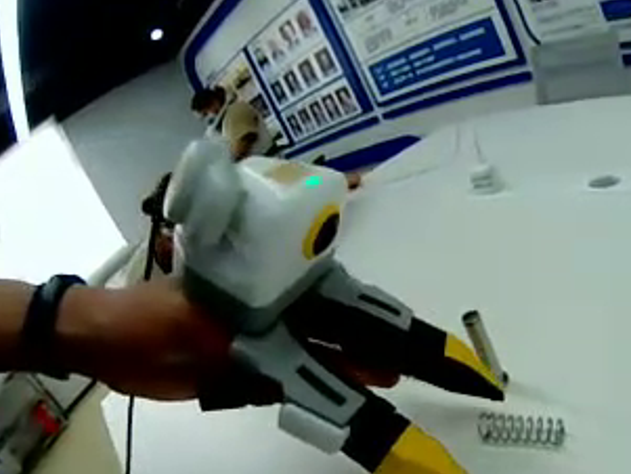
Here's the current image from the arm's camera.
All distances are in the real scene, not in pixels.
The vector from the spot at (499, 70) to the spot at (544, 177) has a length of 78 inches.
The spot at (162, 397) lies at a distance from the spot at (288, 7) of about 137 inches.
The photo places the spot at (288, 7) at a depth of 124 inches.
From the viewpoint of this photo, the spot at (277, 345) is 8 inches away.
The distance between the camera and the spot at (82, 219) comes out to 164 inches.
